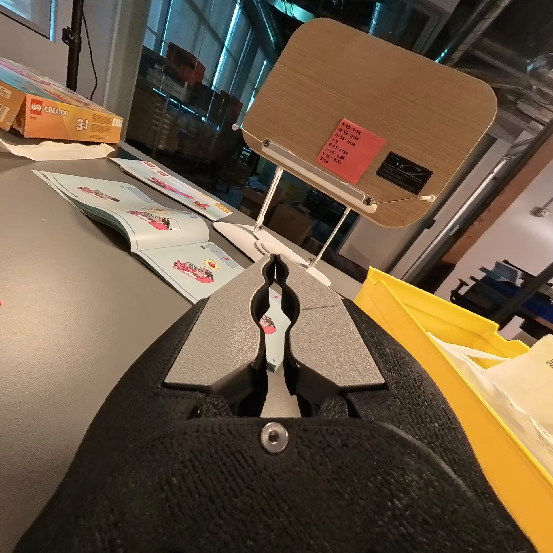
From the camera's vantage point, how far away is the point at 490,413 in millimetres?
120

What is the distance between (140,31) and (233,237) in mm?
3751

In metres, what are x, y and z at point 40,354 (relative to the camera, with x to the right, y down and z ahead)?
(-0.138, 0.045, 0.136)

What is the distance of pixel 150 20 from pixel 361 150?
14.189 ft

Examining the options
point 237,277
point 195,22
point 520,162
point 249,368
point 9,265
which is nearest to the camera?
point 249,368

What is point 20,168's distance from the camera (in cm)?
28.2

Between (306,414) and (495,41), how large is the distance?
12.407 ft

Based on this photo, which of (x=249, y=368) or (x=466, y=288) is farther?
(x=466, y=288)

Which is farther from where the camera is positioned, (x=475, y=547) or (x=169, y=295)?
(x=169, y=295)

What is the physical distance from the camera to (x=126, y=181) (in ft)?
1.34

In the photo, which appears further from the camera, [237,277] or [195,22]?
[195,22]

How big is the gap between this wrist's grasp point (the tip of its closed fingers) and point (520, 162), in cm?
314.7

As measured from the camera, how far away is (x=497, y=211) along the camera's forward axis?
2.25 metres

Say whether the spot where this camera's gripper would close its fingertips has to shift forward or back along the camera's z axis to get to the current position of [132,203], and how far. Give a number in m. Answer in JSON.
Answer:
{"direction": "forward", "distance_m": 0.188}

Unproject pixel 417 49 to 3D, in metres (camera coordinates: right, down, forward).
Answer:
(1.474, -2.373, 2.421)

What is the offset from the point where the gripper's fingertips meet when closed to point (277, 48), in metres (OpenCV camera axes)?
(0.015, -4.537, 4.484)

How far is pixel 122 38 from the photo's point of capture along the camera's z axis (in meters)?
2.48

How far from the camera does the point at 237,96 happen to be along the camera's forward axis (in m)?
4.93

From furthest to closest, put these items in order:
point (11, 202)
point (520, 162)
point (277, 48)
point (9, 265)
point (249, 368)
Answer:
point (277, 48), point (520, 162), point (11, 202), point (9, 265), point (249, 368)

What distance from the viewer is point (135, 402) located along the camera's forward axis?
0.06m

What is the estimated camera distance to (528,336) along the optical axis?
4.01 meters

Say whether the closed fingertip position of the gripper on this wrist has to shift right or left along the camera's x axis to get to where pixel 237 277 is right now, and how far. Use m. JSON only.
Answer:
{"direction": "left", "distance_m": 0.018}

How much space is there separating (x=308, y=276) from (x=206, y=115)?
4.87 meters

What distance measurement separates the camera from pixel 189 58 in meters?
3.18

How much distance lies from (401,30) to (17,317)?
446.2cm

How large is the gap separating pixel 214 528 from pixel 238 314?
57mm

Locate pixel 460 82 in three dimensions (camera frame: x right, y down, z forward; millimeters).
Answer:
(262, -277, 331)
